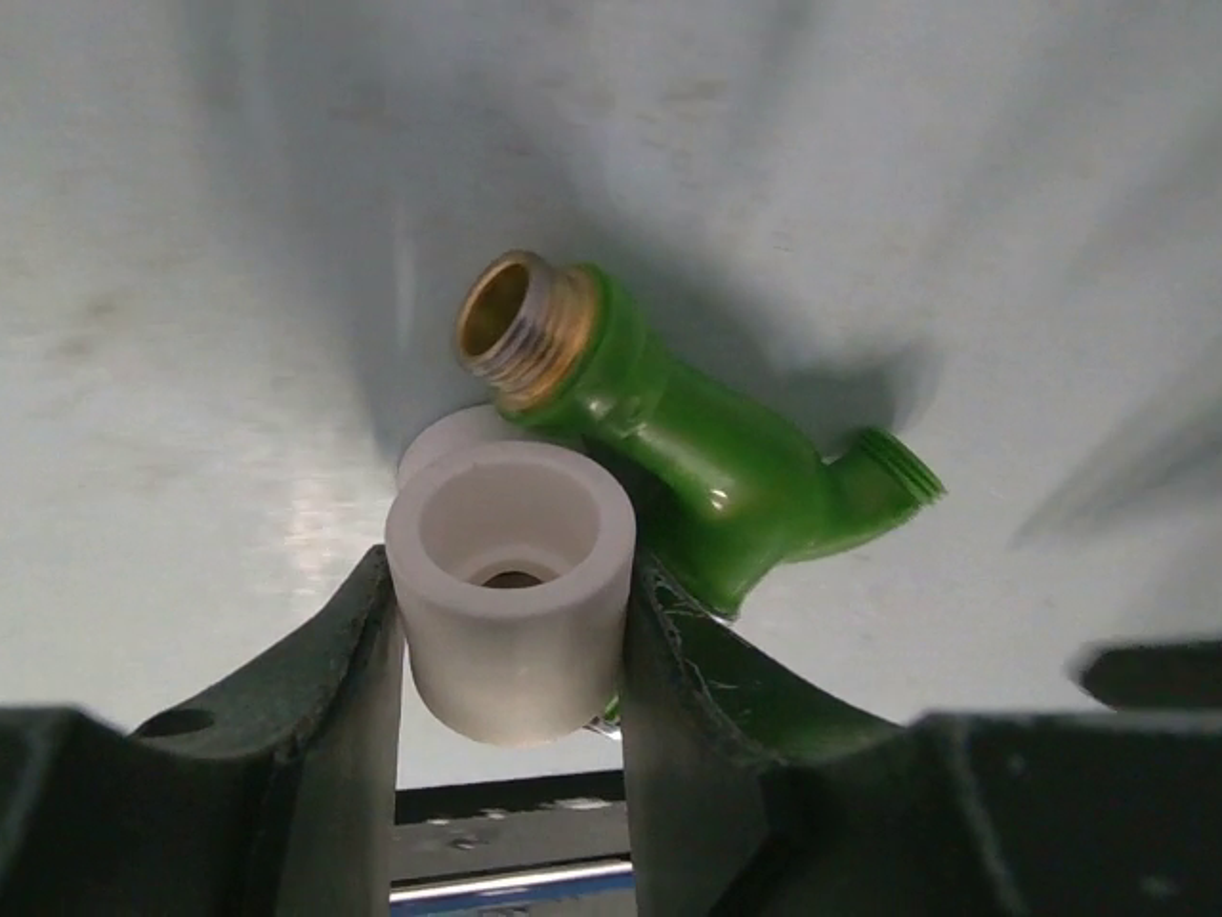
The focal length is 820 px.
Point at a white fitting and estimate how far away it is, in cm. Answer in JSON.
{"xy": [508, 507], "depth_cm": 12.4}
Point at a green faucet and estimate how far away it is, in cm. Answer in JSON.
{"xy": [762, 507], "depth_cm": 14.3}
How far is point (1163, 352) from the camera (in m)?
0.176
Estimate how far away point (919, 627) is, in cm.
23.2
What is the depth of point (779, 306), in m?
0.147
